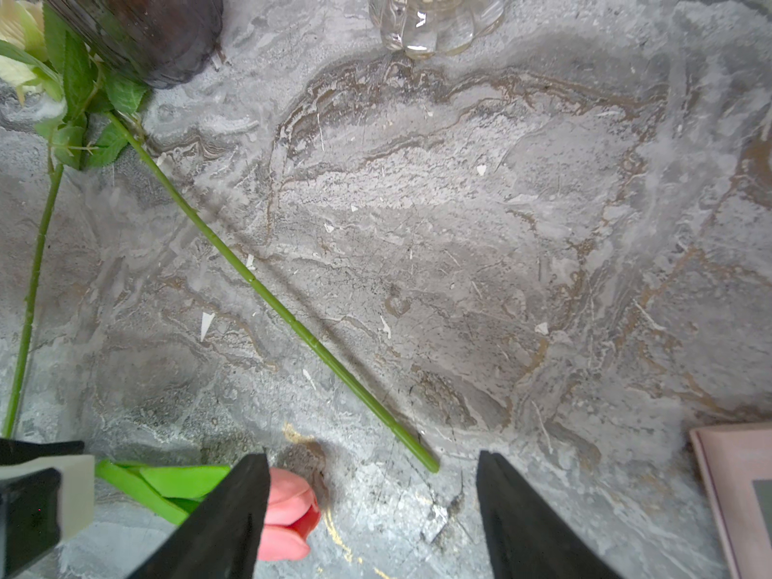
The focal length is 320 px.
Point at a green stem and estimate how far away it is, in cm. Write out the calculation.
Position in the image: (215, 240)
Edges: (127, 140), (435, 472)
Span in pixels = √((435 − 127)² + (472 − 140)²) = 453 px
True span ≈ 30.8 cm
Distance = focal length × true span / span in pixels = 320 × 30.8 / 453 = 21.8 cm
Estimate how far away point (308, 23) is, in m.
0.233
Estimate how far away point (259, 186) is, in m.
0.224
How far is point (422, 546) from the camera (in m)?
0.164
